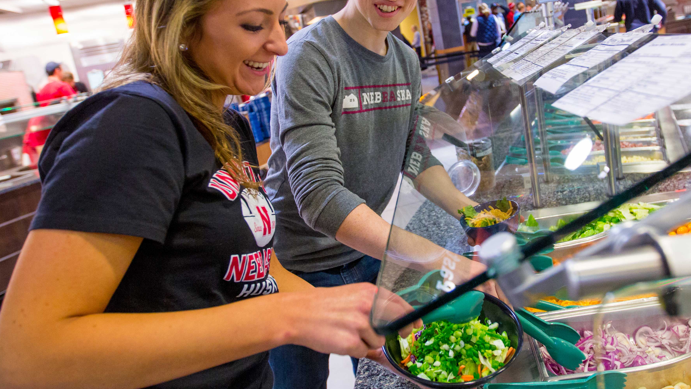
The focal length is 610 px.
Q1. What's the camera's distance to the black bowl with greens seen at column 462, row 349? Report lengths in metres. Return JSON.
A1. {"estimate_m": 0.683}

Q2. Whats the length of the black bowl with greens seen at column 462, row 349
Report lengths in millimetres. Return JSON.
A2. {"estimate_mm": 150}

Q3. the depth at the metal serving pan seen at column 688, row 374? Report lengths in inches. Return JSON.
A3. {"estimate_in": 28.4}

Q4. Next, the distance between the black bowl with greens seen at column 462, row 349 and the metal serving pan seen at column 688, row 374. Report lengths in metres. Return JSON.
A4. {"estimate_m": 0.273}

